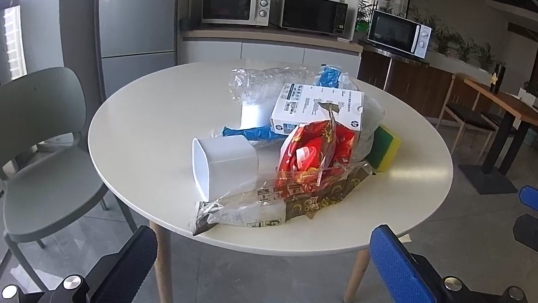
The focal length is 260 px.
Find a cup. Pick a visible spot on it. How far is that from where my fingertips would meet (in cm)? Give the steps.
Where the fingertips would meet: at (261, 224), depth ≈ 13.1 cm
Cup: at (222, 164), depth ≈ 24.7 cm
Ahead = object depth − fingertip depth = 24.7 − 13.1 = 11.6 cm
Right of the fingertips ≈ -3.7 cm
Down from the fingertips ≈ -2.6 cm
Total distance = √(ahead² + right² + down²) = √(11.6² + (-3.7)² + (-2.6)²) = 12.5 cm
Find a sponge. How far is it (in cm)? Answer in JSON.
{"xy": [385, 147], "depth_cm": 32.7}
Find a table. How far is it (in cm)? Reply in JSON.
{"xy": [139, 147], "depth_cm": 33.0}
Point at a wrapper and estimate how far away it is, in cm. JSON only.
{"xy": [280, 199], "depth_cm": 24.5}
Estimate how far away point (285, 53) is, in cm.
154.8
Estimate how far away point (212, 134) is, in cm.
37.8
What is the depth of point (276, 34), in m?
1.475
